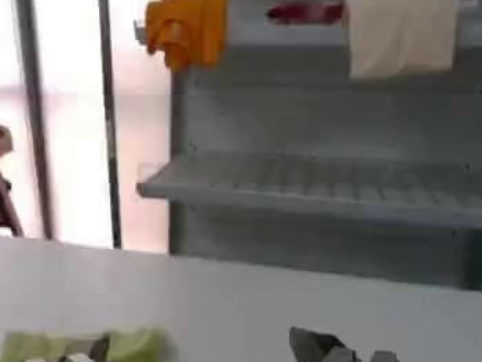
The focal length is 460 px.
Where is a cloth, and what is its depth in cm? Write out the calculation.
Position in the image: (402, 22)
Endpoints: (349, 38), (456, 30)
Size in the image = sqrt((456 - 349)**2 + (38 - 30)**2) = 107 px
True size ~ 19.5 cm
Depth = focal length * true size / size in the image = 460 * 19.5 / 107 = 83.8 cm
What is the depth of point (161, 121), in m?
1.688
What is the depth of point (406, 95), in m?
1.239
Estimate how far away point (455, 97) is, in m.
1.208
